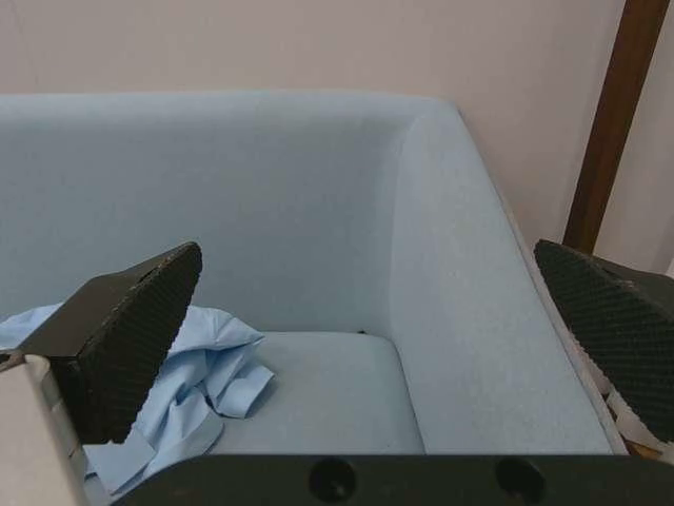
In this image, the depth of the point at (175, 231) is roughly 56 cm.
